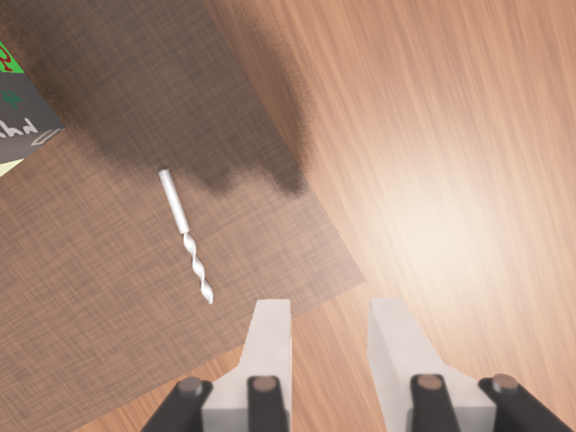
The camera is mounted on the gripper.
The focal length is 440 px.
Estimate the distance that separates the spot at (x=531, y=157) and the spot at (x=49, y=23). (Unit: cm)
About 22.6 cm.
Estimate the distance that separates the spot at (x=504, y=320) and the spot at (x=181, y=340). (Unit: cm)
About 17.0 cm.
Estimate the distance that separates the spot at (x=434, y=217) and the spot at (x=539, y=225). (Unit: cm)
About 5.1 cm.
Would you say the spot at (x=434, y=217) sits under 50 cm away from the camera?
yes
